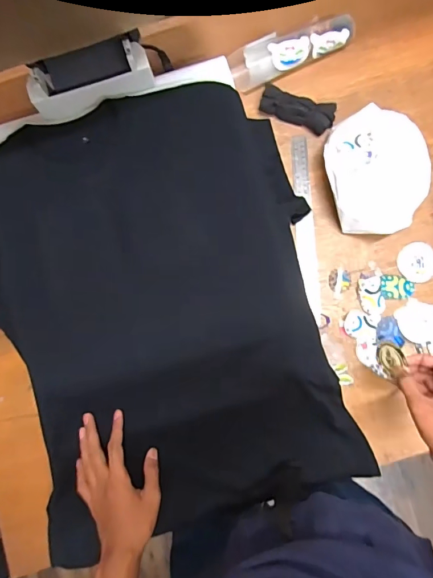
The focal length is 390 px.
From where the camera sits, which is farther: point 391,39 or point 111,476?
point 391,39

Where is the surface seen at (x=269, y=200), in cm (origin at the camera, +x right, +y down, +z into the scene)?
(7.9, -13.2, 58.2)

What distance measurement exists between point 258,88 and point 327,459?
62.5cm

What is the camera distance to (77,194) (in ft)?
1.895

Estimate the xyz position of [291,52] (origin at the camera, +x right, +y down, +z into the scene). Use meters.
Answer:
(0.125, -0.394, 0.647)

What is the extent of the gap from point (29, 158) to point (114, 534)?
1.731 ft

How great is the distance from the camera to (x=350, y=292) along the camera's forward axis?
0.642 meters

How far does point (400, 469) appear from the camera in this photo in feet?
4.338

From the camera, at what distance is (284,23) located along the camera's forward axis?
0.720 metres

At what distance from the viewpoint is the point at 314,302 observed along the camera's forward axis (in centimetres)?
63.6

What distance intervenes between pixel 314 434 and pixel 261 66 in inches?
23.70

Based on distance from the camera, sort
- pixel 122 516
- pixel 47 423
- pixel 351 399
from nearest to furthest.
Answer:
pixel 122 516 < pixel 47 423 < pixel 351 399

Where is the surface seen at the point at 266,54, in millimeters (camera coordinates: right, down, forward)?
(83, -389, 643)

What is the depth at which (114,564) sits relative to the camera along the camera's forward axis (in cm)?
46.2

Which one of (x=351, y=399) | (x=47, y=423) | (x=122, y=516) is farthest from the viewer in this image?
(x=351, y=399)

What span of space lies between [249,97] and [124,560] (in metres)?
0.714

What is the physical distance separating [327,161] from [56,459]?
62.2 cm

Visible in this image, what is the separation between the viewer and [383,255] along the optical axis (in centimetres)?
64.9

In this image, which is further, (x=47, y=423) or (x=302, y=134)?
(x=302, y=134)

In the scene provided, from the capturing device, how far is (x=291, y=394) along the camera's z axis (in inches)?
23.44

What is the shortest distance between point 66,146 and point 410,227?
1.828ft

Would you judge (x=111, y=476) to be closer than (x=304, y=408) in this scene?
Yes

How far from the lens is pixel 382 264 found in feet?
2.134
